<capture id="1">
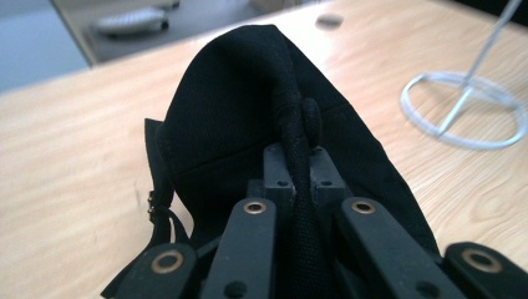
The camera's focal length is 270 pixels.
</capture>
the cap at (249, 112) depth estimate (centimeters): 13
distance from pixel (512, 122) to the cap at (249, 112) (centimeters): 35
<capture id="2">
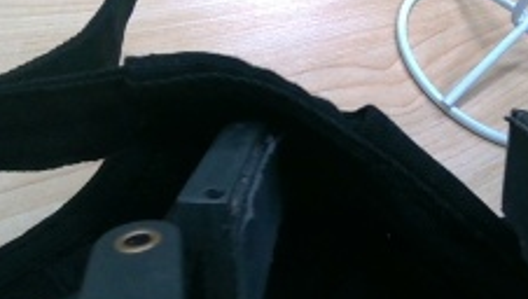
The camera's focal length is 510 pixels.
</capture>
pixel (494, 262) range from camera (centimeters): 8
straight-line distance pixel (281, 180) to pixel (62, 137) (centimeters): 4
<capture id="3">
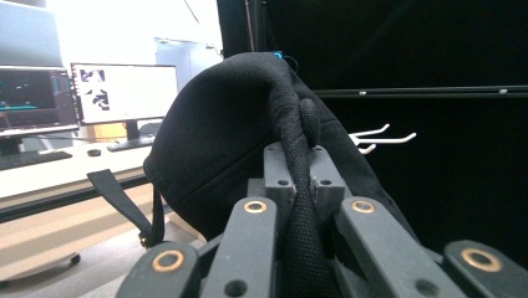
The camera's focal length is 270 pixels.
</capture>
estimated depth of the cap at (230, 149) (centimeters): 14
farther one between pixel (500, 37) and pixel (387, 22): pixel (387, 22)
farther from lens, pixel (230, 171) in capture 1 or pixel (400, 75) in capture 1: pixel (400, 75) in capture 1
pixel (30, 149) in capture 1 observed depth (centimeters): 31
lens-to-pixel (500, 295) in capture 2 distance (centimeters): 9
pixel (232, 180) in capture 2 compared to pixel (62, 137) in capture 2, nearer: pixel (232, 180) in capture 2
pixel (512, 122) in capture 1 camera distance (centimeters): 31
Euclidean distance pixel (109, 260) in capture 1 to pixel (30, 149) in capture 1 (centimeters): 19
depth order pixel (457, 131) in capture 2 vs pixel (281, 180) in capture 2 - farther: pixel (457, 131) in capture 2
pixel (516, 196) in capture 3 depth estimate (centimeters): 93
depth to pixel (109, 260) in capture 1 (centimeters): 23
